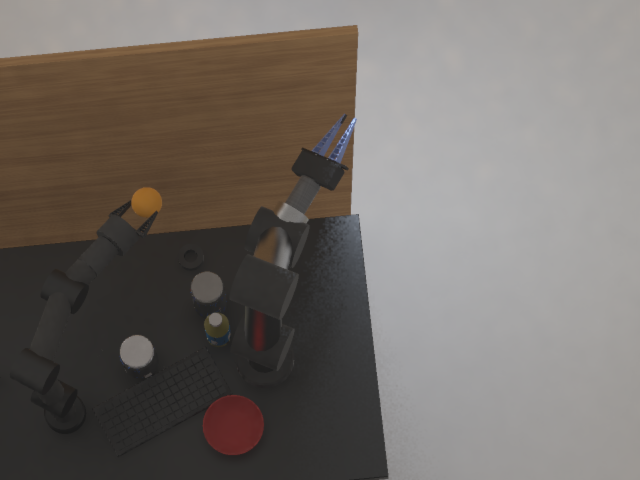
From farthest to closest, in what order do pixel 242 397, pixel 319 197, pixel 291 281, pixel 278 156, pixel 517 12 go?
pixel 517 12
pixel 319 197
pixel 278 156
pixel 242 397
pixel 291 281

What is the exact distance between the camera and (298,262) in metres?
4.21

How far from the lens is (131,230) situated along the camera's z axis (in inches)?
150.85

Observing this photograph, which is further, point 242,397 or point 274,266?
point 242,397

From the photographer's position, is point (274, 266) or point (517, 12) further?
point (517, 12)

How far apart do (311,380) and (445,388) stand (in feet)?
2.60

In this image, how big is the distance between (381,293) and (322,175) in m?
1.04

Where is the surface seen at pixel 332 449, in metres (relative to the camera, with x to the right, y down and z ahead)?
(0.029, 0.484, 4.069)

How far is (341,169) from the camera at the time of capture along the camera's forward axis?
3922mm

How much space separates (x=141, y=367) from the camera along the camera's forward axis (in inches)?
158.84

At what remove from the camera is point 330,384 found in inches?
162.09

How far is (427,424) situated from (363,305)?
0.73m

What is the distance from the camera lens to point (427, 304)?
16.060ft

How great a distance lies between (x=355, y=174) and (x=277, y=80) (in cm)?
110.5

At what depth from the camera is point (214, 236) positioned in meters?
4.23

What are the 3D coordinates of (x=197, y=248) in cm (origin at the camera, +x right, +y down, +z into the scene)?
(-29.2, 2.0, 420.2)

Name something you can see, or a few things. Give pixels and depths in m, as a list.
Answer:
- bottle (217, 329): 4.036 m
- jar (138, 356): 4.032 m

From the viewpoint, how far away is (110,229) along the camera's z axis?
3.82m
